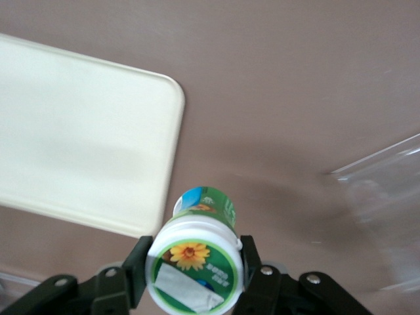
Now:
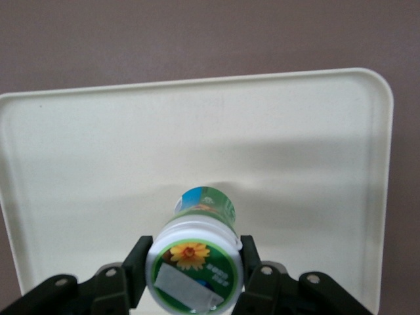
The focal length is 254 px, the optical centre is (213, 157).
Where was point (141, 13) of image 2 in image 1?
out of view
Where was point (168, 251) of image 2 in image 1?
moved
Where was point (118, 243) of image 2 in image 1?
[8, 145]
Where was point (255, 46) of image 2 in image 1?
[115, 43]
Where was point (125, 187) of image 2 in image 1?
[19, 109]
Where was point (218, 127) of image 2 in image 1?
[84, 88]
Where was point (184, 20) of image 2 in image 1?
[74, 13]
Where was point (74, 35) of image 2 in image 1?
out of view
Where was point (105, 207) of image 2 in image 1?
[4, 119]
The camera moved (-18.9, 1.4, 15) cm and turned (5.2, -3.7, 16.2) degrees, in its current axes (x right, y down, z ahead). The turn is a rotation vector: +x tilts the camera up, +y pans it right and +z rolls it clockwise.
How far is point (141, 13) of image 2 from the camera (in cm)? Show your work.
In image 1: out of view, so can't triangulate
Depth by eye ≈ 23.1 cm
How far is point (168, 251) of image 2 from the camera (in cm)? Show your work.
In image 1: it moved, so can't triangulate
Depth by eye ≈ 13.1 cm
